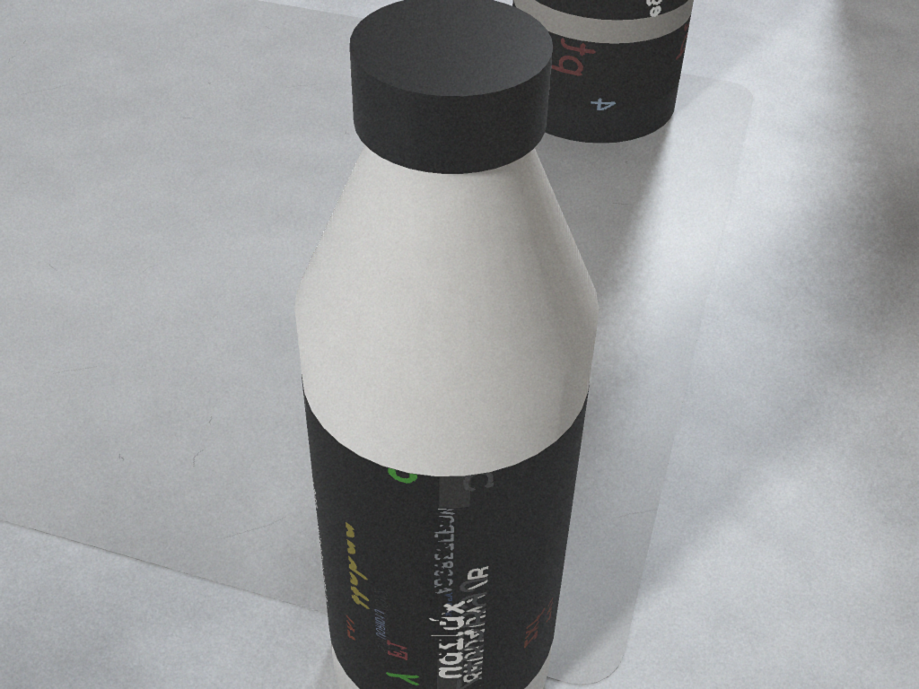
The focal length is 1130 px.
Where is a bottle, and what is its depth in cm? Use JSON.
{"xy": [445, 358], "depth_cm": 17.9}
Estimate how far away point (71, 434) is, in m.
0.331
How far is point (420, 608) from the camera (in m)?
0.222
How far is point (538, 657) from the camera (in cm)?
25.5
